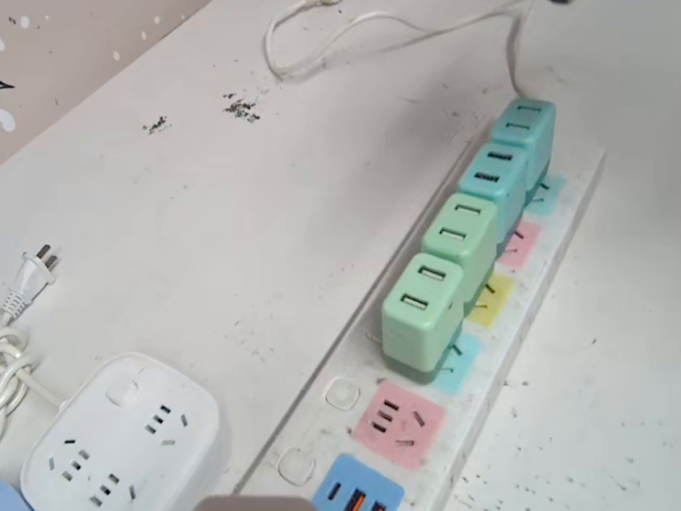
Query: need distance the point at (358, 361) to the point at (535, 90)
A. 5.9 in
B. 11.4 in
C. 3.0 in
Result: B.
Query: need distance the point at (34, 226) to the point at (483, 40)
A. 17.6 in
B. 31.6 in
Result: A.
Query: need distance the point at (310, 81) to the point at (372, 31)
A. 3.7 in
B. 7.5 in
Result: A.
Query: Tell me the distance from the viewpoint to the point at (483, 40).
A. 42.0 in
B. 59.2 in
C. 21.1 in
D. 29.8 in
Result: C.
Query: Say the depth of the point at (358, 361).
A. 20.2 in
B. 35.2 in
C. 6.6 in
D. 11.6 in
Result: D.
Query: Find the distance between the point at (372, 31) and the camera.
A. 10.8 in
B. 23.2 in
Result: B.
